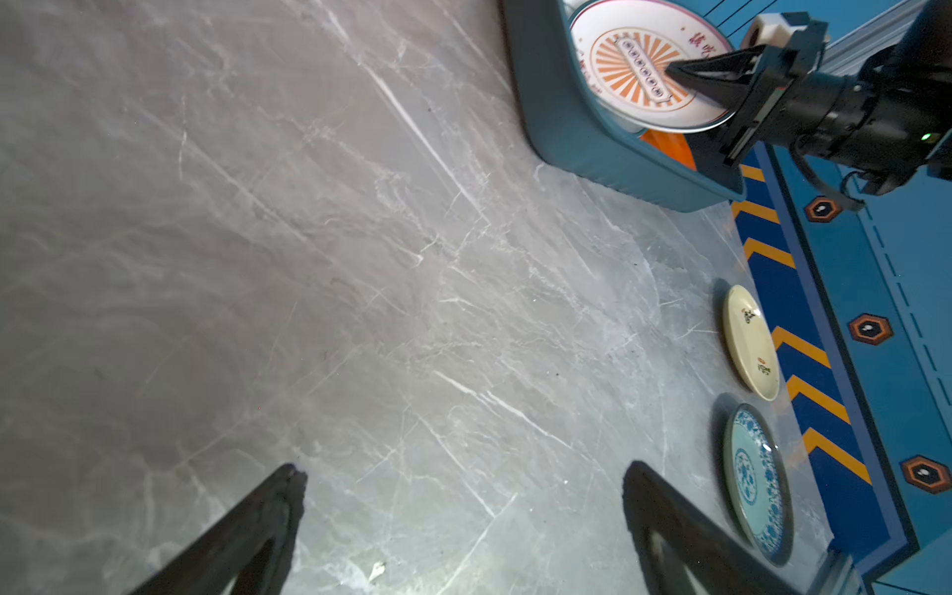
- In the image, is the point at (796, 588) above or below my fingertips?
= below
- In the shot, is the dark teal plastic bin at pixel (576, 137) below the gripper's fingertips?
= no
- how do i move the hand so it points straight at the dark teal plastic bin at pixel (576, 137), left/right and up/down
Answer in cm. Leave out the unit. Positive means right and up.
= +9.6, +7.1
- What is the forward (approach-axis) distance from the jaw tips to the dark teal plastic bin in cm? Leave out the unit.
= 23.4
